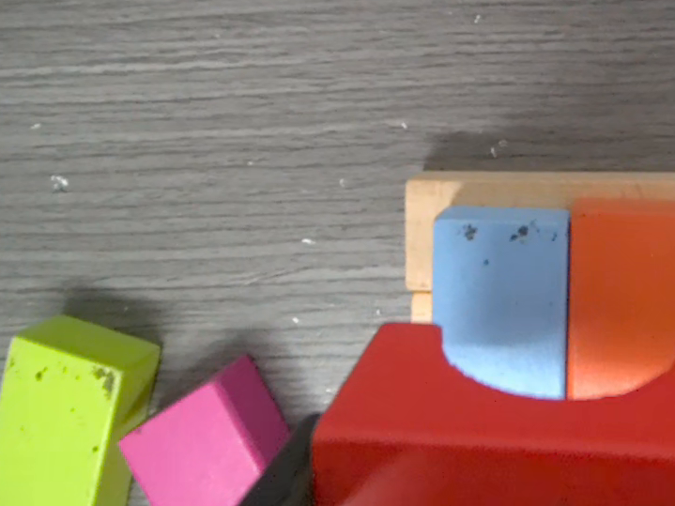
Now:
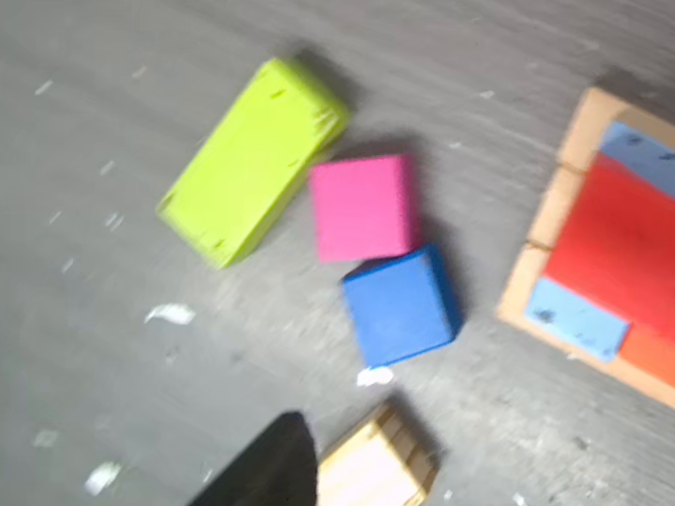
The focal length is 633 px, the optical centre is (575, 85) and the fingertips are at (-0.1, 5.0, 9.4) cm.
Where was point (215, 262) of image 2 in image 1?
out of view
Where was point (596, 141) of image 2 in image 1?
[430, 252]
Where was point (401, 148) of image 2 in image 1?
[232, 355]
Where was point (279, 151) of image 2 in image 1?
[73, 441]
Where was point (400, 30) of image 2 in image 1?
[175, 215]
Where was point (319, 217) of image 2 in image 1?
[152, 498]
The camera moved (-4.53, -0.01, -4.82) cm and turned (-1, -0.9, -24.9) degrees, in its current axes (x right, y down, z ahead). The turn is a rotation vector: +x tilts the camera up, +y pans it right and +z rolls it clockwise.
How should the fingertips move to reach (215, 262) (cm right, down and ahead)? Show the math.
Match in image 1: out of view, so can't triangulate
Estimated depth ≈ 20.5 cm
Right of the camera ≈ -11.6 cm
Down from the camera ≈ 5.4 cm
Offset = (right, down, depth) − fingertips = (-11.6, 5.4, 20.5) − (-0.1, 5.0, 9.4) = (-11.5, 0.4, 11.1) cm
Would closing now pinch that exact spot? no
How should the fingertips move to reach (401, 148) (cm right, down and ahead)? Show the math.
Match in image 1: (232, 355)
Lens distortion: small
Corrected for the turn = (232, 355) rotated by (1, 0.9, 24.9) degrees = (168, 176)
Shift in x = 168 − 401 = -233 px
Pixels from centre = 168 − 575 = -407 px
Depth = (focal length × move right − pixels from centre × move ahead) / shift = (633 × (-4.53) − (-407) × (-4.82)) / (-233) = (-2867.49 − 1961.74) / (-233) = -4829.23 / (-233) = 20.7 cm
Right of the camera ≈ -5.7 cm
Down from the camera ≈ 1.9 cm
Offset = (right, down, depth) − fingertips = (-5.7, 1.9, 20.7) − (-0.1, 5.0, 9.4) = (-5.6, -3.1, 11.3) cm
Would closing now pinch that exact spot? no
